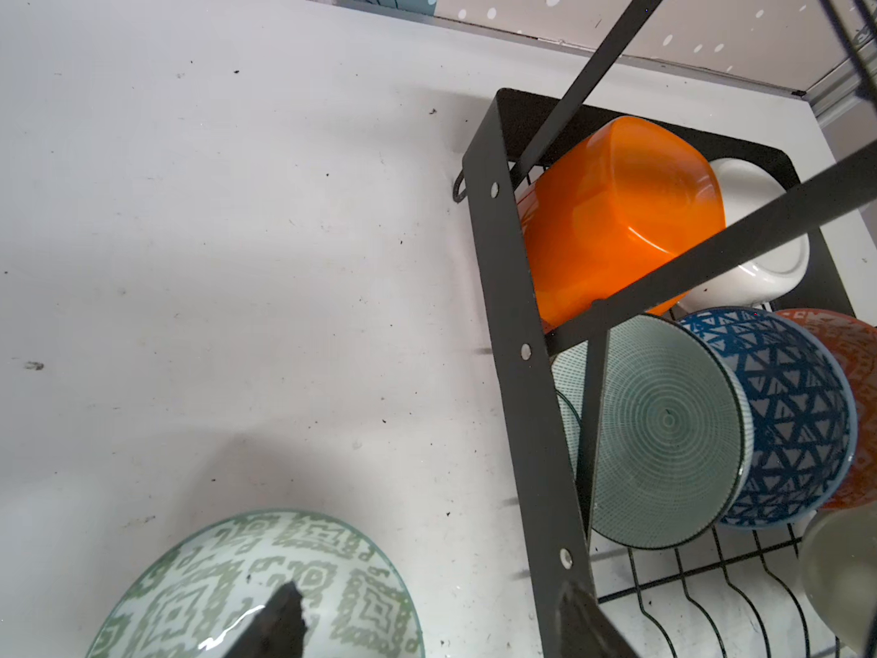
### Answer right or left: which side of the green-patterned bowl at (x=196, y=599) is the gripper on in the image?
right

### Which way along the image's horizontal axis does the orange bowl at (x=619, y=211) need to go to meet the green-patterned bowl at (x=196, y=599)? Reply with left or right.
left

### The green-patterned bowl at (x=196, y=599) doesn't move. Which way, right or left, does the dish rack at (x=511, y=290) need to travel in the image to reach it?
left

